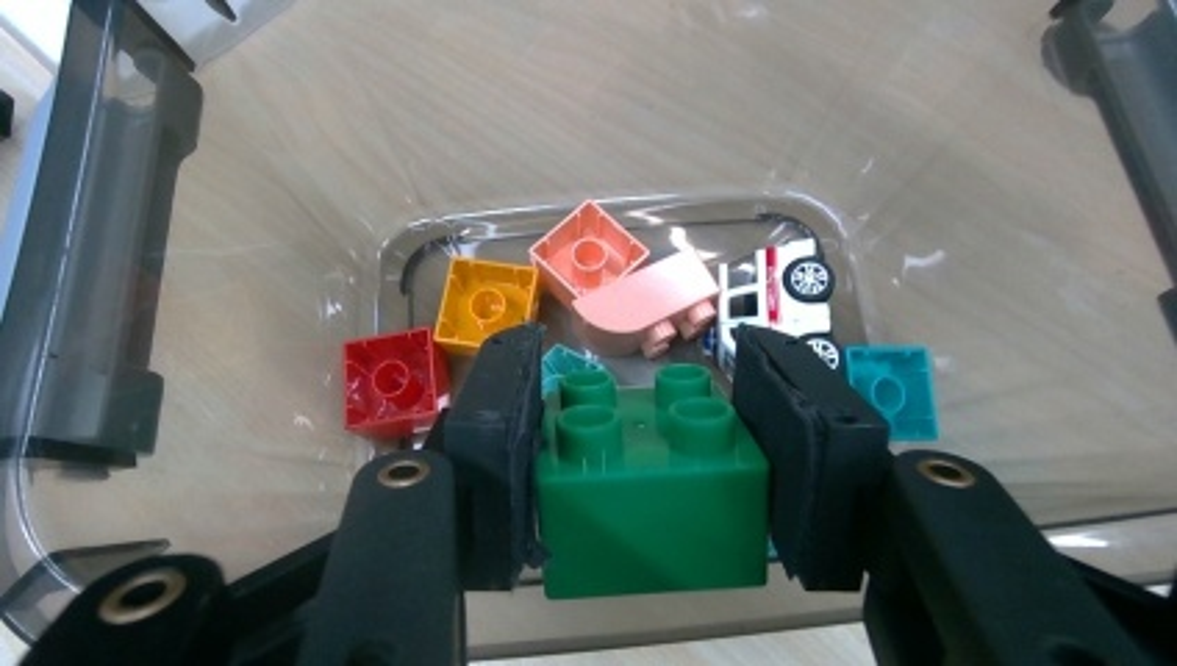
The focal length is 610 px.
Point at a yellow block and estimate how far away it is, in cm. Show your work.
Pixel: (487, 301)
Opposite edges: (439, 305), (533, 317)
Apparent size = √((533 - 439)² + (317 - 305)²) = 95 px
True size ≈ 3.3 cm
Distance from the camera = focal length · true size / apparent size = 610 · 3.3 / 95 = 21.2 cm
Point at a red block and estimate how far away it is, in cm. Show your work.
Pixel: (395, 381)
Opposite edges: (346, 386), (448, 380)
Apparent size = √((448 - 346)² + (386 - 380)²) = 102 px
True size ≈ 3.5 cm
Distance from the camera = focal length · true size / apparent size = 610 · 3.5 / 102 = 20.9 cm
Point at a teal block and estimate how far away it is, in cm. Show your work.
Pixel: (889, 389)
Opposite edges: (885, 345), (895, 438)
Apparent size = √((895 - 885)² + (438 - 345)²) = 94 px
True size ≈ 3.2 cm
Distance from the camera = focal length · true size / apparent size = 610 · 3.2 / 94 = 20.8 cm
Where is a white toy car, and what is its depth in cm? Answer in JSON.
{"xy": [775, 289], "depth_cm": 20.1}
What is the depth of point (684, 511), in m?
0.084
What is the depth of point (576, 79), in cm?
27.6
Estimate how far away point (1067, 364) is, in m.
0.238
